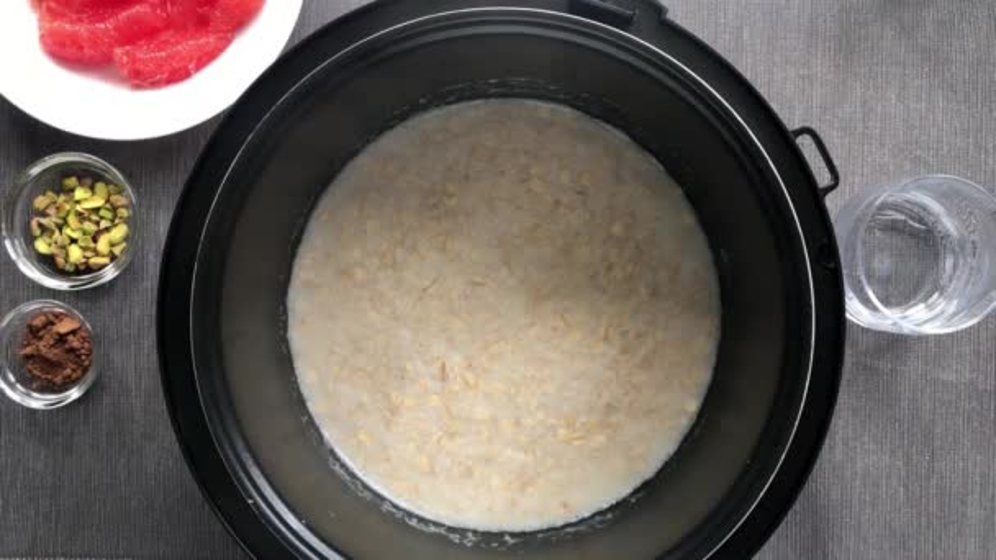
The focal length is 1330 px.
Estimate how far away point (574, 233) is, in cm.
67.3
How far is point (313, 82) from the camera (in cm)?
59.2
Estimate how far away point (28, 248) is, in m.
0.680
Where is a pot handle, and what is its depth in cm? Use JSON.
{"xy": [823, 156], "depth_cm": 60.9}
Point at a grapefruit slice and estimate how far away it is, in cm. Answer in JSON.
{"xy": [169, 56], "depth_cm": 66.4}
